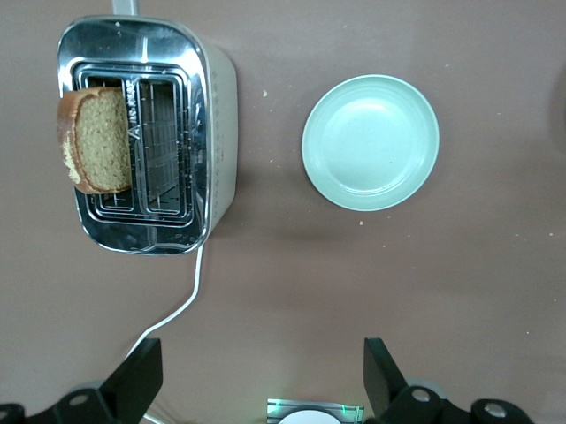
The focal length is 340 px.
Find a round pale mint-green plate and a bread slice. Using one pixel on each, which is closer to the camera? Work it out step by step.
Round pale mint-green plate: at (372, 139), depth ≈ 51.6 cm
Bread slice: at (91, 114), depth ≈ 32.3 cm
Compare the depths: 32.3 < 51.6
Closer to the camera: bread slice
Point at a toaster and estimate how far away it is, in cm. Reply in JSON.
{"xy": [175, 79], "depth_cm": 33.3}
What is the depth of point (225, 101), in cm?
41.5
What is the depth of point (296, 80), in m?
0.50
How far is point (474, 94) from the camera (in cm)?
49.8
